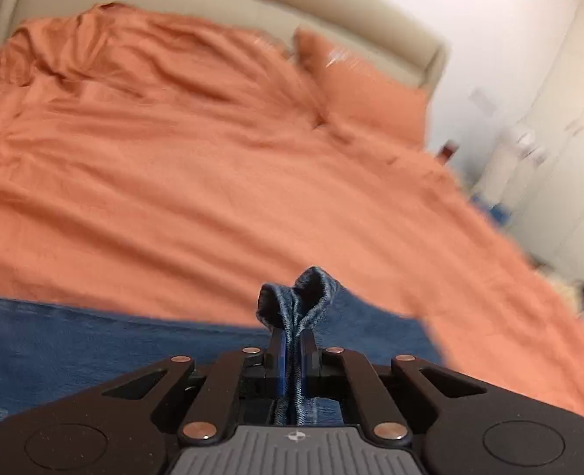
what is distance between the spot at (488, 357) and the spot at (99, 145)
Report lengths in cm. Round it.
About 66cm apart.
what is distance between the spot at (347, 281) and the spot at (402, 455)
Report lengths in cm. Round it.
About 36cm apart.
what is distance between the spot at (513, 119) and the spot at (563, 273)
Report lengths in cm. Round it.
About 125cm apart.
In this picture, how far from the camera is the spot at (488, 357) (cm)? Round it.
40cm or so.
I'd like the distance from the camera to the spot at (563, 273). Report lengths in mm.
Close to 1675mm.
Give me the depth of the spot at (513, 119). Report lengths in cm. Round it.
Depth: 200cm.
